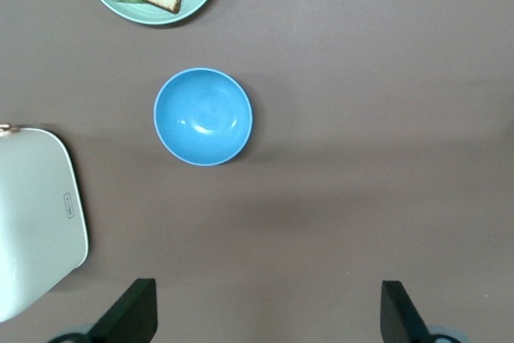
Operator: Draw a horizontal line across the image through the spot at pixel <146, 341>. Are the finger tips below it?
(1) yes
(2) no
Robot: 2
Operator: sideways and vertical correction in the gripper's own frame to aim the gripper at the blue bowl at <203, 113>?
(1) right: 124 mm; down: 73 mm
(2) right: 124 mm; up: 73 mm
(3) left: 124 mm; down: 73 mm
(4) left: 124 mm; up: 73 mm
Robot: 4
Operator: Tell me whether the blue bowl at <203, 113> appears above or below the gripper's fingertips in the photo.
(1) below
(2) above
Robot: 2
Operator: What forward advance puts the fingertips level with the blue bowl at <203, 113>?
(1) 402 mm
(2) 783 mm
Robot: 1
